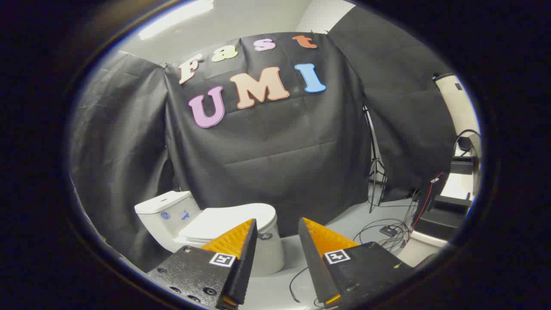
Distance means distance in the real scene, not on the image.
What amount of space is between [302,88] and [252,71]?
1.244ft

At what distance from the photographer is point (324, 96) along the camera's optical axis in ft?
2.62

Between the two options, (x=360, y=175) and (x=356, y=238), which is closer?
(x=356, y=238)

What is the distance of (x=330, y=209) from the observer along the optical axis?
33.52 inches

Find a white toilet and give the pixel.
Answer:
(266,254)

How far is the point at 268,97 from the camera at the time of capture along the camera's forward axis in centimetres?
78.1

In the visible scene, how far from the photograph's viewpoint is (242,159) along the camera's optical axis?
79.3 centimetres

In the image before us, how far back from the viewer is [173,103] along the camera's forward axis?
2.454 feet

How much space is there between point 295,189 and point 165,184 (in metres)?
0.86

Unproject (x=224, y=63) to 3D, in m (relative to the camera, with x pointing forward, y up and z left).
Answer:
(0.742, 0.834, 0.424)

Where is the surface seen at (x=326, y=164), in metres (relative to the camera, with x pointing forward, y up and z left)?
(0.816, -0.042, -0.290)

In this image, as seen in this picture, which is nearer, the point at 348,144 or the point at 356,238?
the point at 356,238

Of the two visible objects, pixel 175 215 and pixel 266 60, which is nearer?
pixel 175 215

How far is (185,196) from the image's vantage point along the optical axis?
0.62 metres

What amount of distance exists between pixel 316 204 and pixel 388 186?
656 mm

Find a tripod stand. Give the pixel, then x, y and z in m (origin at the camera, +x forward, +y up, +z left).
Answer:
(375, 167), at (0.920, -0.088, -0.775)

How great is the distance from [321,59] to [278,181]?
3.615 feet

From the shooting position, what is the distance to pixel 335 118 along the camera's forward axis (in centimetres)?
79.0

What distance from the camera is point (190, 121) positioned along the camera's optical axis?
0.77 m

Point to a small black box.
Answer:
[388,230]
